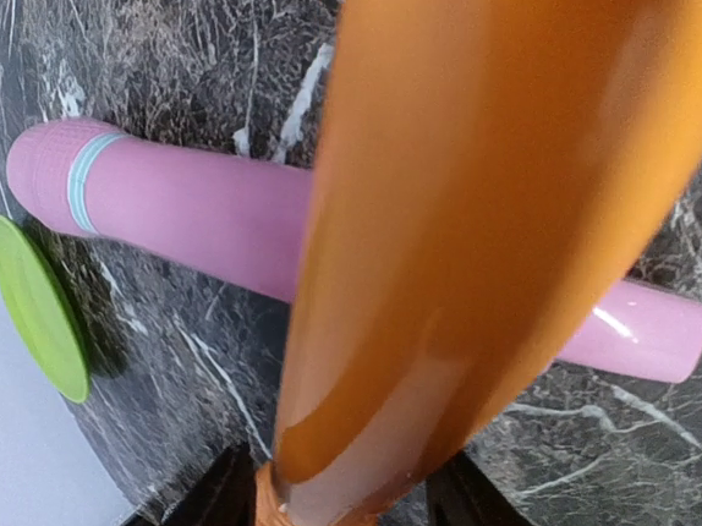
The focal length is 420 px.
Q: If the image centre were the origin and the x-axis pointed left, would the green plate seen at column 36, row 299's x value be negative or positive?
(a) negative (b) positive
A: b
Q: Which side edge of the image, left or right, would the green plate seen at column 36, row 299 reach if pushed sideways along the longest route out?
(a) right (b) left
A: a
